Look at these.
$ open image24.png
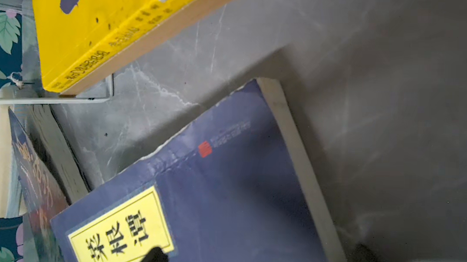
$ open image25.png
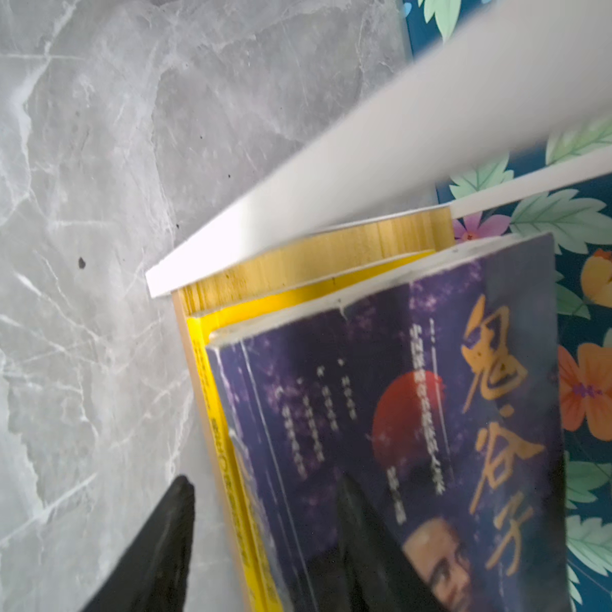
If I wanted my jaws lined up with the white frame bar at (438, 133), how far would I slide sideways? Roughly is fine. About 2 centimeters to the right, I think.
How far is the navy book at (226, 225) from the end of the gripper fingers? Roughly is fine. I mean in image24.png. Approximately 3 centimeters.
